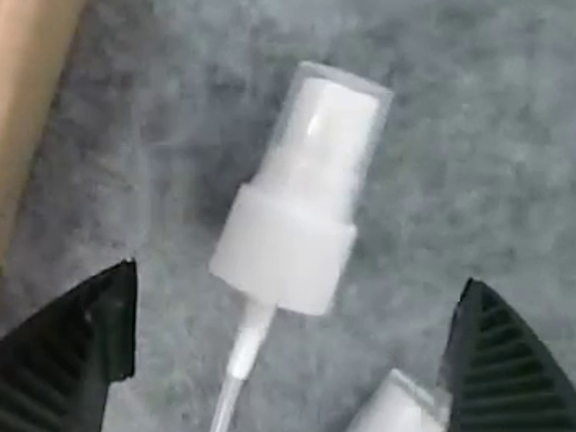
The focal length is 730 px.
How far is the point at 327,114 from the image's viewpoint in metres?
0.137

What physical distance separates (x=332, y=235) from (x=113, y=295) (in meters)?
0.044

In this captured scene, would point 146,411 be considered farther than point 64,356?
Yes

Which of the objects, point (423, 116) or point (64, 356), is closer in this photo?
point (64, 356)

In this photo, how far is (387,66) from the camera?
14.4 cm

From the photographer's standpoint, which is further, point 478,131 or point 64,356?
point 478,131

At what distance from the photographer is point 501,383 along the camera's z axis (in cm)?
10.6

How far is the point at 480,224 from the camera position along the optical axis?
153mm

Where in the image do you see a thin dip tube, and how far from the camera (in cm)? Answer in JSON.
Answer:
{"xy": [301, 207], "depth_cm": 13.9}

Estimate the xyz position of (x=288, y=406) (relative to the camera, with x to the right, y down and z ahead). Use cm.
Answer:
(0.0, 3.9, 15.5)

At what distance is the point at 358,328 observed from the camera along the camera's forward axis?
0.503ft

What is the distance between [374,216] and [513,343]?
4.3 centimetres

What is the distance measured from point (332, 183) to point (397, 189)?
0.017 m

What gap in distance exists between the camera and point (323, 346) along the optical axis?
0.502ft

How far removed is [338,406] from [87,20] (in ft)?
0.303

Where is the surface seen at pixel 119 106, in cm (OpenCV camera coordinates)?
(-3.2, -2.1, 13.8)

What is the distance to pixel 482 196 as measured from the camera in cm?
15.1

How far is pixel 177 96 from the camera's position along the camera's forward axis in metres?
0.140
